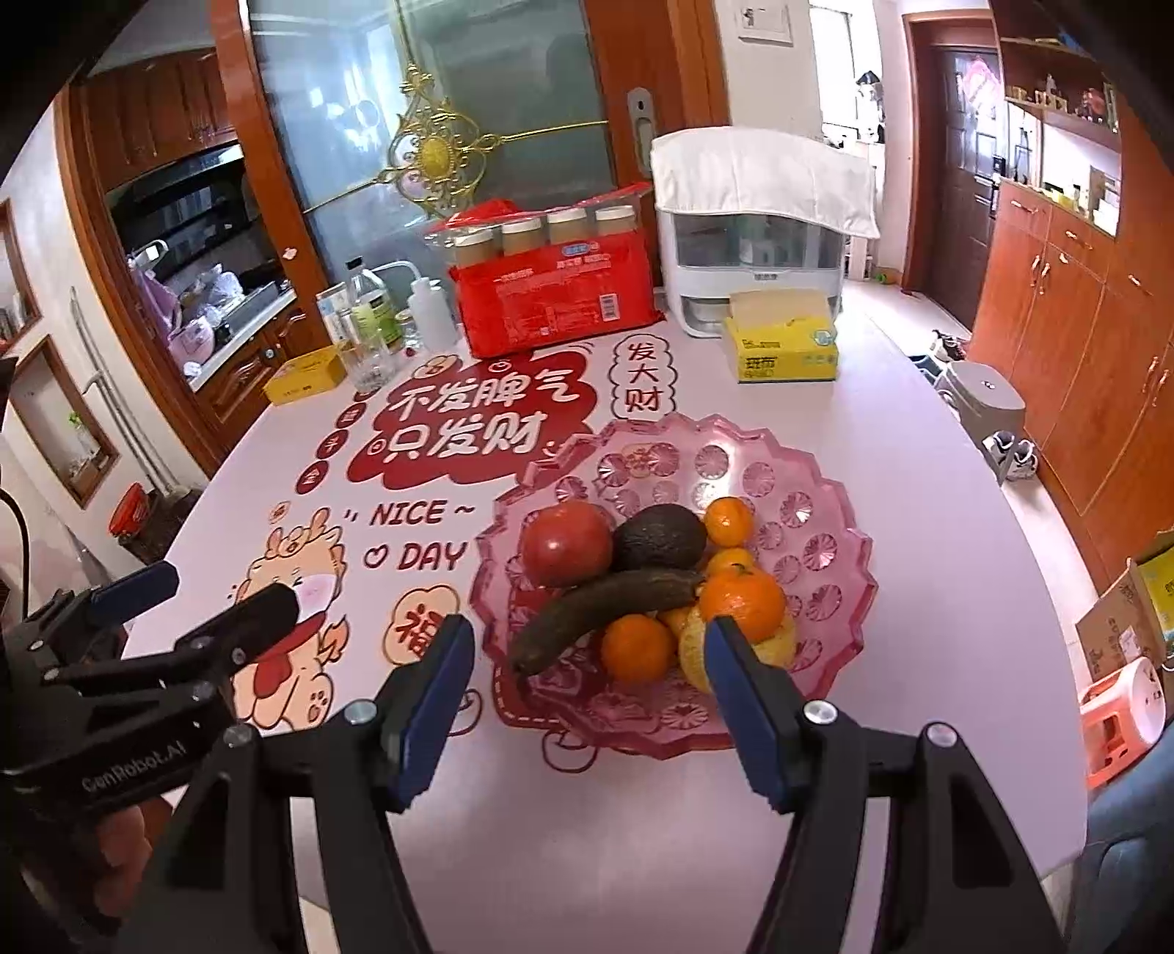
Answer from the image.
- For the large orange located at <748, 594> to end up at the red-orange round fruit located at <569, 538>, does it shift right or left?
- left
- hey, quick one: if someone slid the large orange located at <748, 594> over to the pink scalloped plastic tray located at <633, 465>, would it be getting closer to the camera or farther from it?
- farther
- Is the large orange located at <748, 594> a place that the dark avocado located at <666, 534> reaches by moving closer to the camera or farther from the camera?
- closer
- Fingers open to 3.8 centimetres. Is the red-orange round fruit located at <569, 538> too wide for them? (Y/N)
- Y
